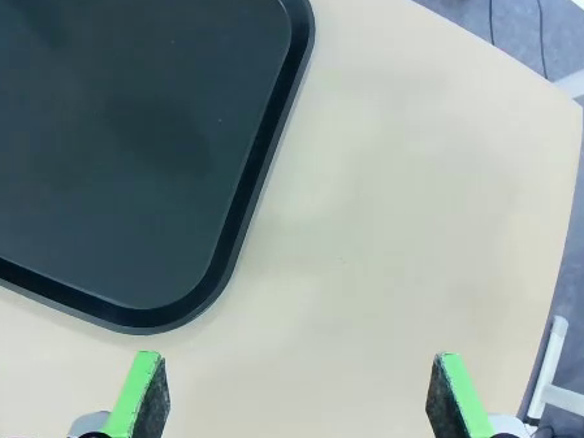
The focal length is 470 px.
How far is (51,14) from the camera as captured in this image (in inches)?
10.82

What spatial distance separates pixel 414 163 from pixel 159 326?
0.205 meters

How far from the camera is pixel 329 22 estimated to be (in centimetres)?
31.9

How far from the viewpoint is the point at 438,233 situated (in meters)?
0.328

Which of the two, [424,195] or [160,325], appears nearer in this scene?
[160,325]

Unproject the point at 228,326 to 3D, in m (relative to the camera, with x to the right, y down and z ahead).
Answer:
(-0.041, 0.069, 0.294)

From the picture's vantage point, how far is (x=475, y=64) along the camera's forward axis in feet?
1.129

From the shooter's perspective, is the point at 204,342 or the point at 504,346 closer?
the point at 204,342

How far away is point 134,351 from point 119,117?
149mm

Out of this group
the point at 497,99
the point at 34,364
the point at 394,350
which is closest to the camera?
the point at 34,364

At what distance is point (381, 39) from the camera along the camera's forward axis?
0.328 meters

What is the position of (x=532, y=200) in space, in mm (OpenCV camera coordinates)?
(195, -15, 348)

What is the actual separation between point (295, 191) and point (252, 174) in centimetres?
3.3

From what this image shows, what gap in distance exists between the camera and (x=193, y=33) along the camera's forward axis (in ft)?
0.969

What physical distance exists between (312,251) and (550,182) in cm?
21.5

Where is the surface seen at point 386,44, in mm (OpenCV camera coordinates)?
(70, -130, 328)

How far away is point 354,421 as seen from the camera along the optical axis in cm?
30.8

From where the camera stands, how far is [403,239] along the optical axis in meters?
0.322

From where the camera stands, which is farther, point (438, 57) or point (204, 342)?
point (438, 57)

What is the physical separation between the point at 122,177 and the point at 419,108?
0.213 metres

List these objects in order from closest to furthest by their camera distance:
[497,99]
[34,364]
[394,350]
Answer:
[34,364] < [394,350] < [497,99]

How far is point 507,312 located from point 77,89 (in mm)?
352

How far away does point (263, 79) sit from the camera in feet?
0.997
